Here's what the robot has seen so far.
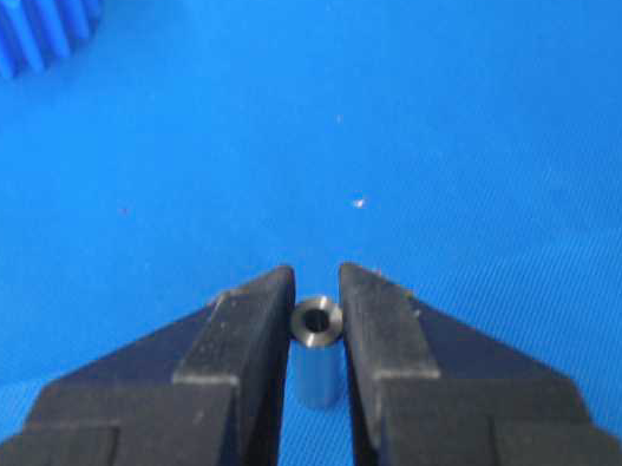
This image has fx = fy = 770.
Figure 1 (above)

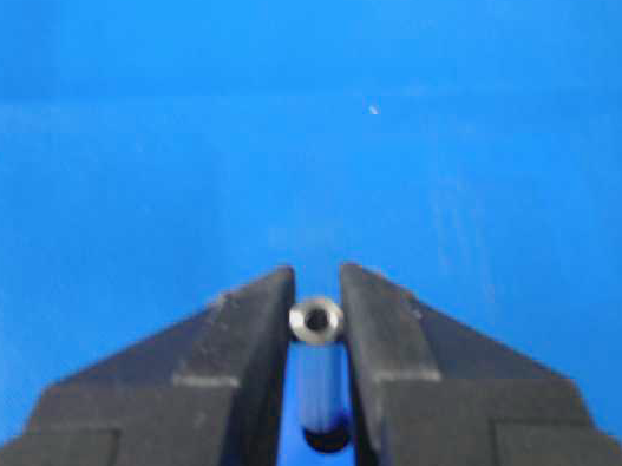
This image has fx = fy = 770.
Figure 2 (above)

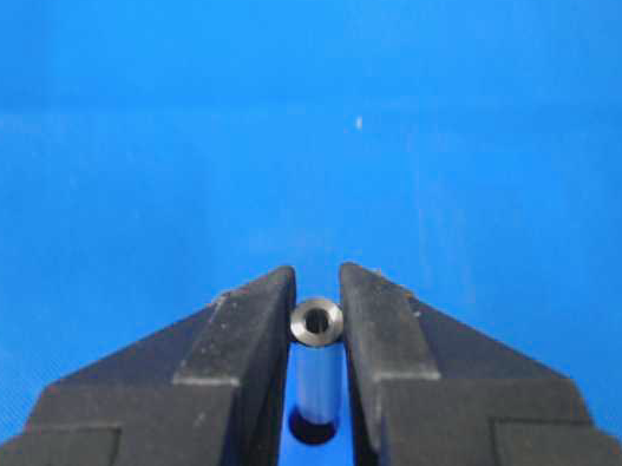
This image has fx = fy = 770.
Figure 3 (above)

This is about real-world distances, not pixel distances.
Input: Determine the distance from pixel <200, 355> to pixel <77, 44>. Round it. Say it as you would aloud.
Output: twenty-six centimetres
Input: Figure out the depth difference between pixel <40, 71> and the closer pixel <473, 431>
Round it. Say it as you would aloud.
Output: twenty-four centimetres
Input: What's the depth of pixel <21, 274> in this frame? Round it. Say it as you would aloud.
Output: twenty-seven centimetres
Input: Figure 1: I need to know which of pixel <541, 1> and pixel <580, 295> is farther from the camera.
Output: pixel <541, 1>
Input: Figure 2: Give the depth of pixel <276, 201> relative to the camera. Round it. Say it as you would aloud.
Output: twenty-seven centimetres
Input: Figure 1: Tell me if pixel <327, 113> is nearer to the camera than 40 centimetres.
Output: yes
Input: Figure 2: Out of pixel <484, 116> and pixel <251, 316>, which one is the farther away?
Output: pixel <484, 116>
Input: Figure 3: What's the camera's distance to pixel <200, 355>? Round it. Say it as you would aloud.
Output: ten centimetres
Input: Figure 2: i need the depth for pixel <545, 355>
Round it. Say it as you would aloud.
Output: twenty-five centimetres
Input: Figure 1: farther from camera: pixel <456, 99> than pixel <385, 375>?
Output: yes
